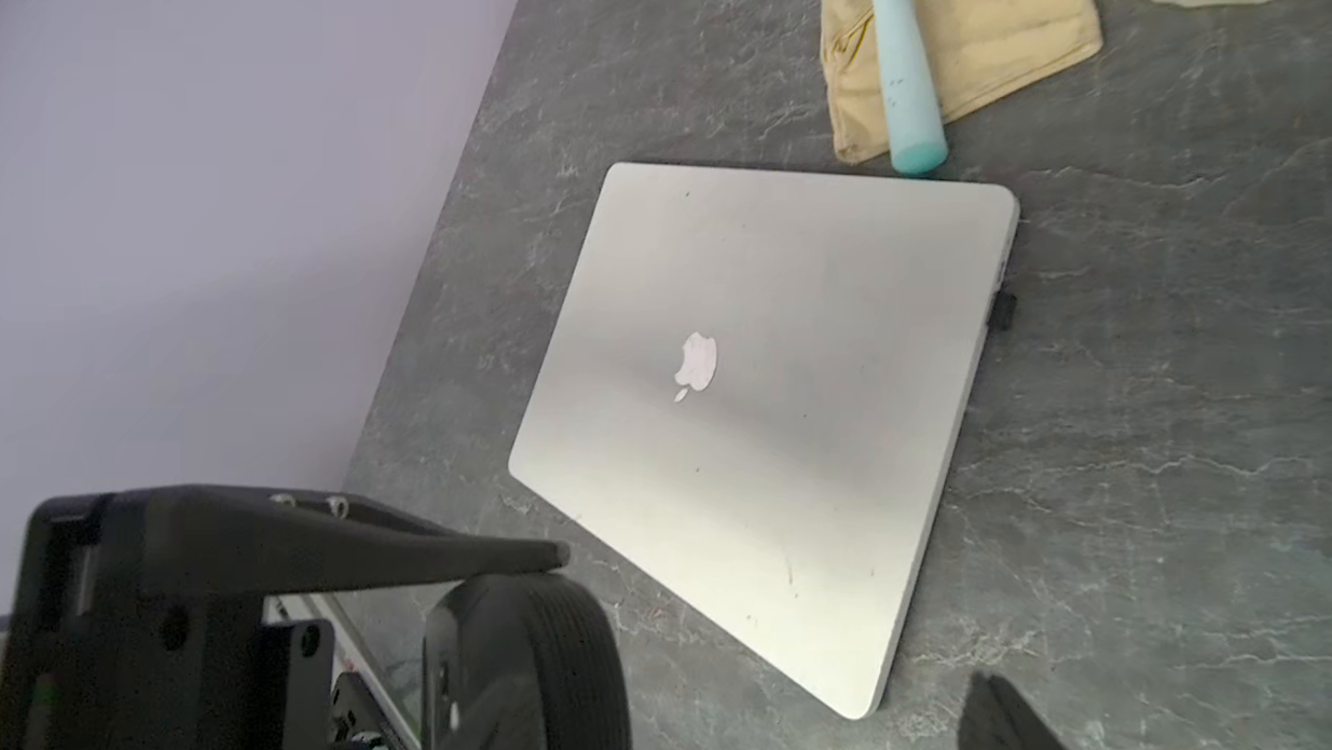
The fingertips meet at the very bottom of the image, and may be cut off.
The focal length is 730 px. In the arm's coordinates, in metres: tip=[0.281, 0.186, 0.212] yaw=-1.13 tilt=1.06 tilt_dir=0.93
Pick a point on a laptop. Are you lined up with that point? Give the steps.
Laptop: pixel (766, 413)
Spot straight below the gripper: (1145, 688)
Gap right in the picture ≈ -0.145 m
Gap up in the picture ≈ 0.109 m
Picture right, in the arm's axes = (cos(yaw), sin(yaw)) = (cos(-1.13), sin(-1.13)) = (0.427, -0.904)
Picture up, in the arm's axes = (-sin(yaw), cos(yaw)) = (0.904, 0.427)
Move = gap right · picture right + gap up · picture up = -0.145 · (0.427, -0.904) + 0.109 · (0.904, 0.427) = (0.037, 0.178) m
Target = tip + move = (0.281, 0.186) + (0.037, 0.178) = (0.318, 0.364) m
Distance to move = √(0.037² + 0.178²) = 0.182 m
Lined up (within 0.02 m)? 0.182 ≥ 0.02, so no
